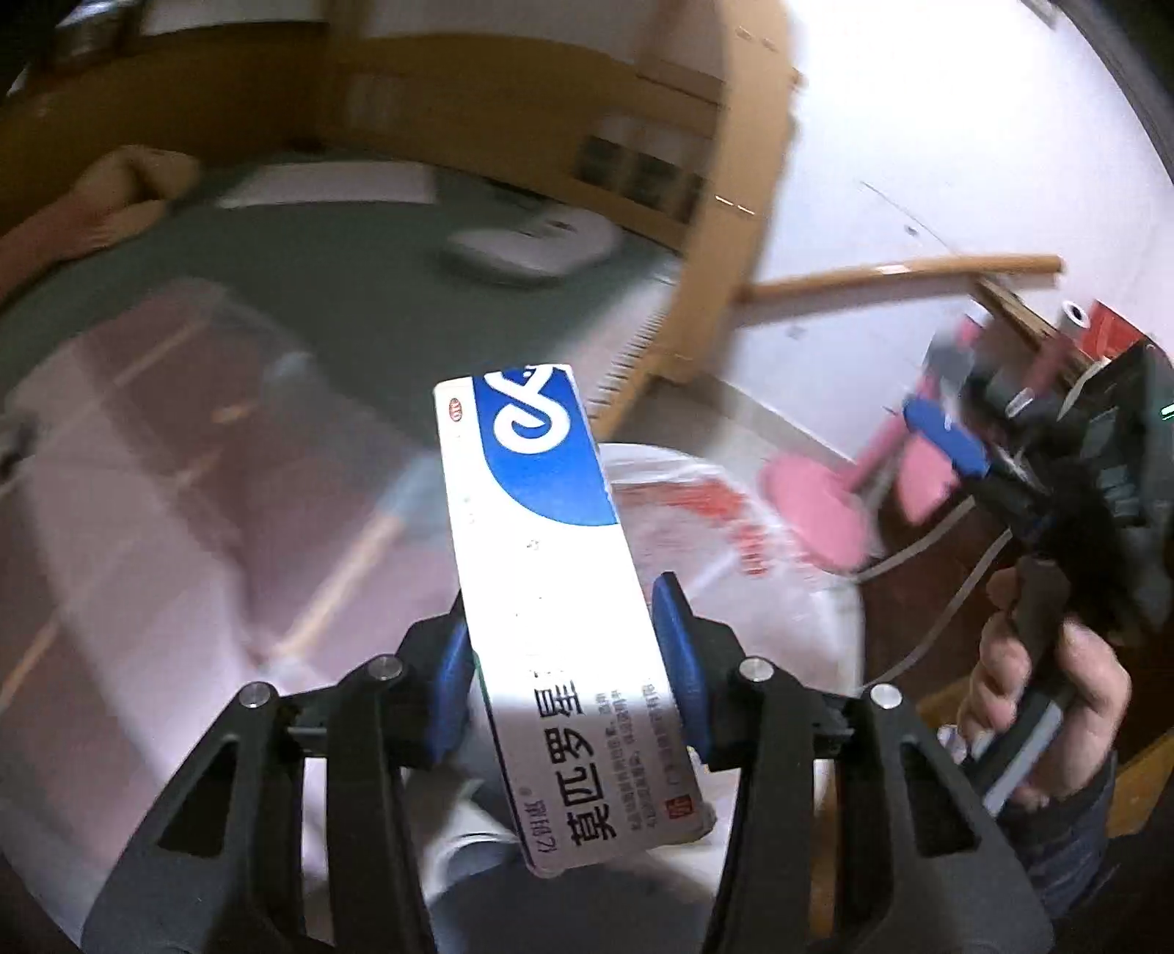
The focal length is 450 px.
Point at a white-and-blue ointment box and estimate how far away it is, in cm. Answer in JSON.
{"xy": [593, 756], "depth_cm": 7.9}
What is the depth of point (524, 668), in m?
0.09
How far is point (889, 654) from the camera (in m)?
0.75
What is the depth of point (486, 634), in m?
0.09
